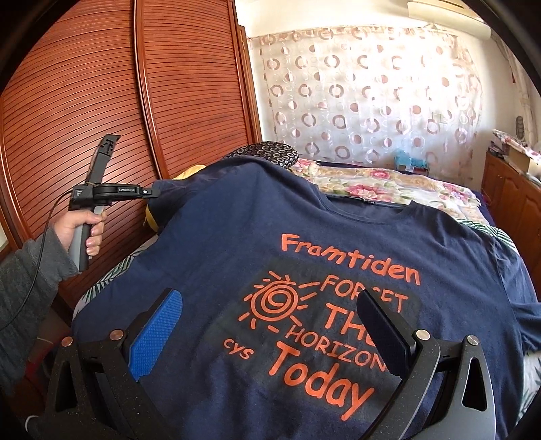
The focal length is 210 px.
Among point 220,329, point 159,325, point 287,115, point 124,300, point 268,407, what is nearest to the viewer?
point 159,325

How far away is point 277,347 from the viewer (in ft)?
0.56

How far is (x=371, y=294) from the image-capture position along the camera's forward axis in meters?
0.09

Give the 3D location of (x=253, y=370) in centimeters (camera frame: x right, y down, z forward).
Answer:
(-1.4, 12.1, 15.2)

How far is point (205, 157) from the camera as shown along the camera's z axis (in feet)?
3.27

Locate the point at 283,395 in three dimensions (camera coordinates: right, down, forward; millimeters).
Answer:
(11, 131, 129)

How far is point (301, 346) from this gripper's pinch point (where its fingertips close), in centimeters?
8.3

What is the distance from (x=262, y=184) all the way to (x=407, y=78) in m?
1.84

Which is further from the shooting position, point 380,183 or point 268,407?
point 380,183

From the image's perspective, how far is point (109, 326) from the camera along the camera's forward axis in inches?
7.39

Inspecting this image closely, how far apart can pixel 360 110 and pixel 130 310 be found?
202.7 centimetres

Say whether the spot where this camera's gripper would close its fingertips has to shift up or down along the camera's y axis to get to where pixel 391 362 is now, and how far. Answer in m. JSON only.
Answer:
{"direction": "down", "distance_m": 0.020}

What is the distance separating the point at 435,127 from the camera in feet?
3.99

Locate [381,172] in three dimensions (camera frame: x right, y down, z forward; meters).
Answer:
(0.711, -0.364, 1.163)

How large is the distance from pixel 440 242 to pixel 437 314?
0.14 metres

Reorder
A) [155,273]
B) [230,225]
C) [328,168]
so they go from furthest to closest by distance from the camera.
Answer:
[328,168]
[230,225]
[155,273]

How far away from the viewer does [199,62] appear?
77.1 centimetres

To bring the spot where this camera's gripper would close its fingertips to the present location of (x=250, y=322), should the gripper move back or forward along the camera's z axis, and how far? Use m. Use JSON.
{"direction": "forward", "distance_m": 0.069}

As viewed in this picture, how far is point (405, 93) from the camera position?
1214 mm

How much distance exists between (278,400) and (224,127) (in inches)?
47.58

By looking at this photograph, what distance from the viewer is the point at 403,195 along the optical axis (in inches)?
36.06

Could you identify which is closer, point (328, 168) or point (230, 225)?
point (230, 225)

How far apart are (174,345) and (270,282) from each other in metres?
0.13

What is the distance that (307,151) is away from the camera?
203.2 centimetres

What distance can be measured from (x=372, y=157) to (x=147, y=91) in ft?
6.02

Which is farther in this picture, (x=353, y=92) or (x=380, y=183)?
(x=353, y=92)

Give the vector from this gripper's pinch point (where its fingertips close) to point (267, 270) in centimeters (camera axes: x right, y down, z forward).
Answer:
(-0.3, 1.4, 13.0)
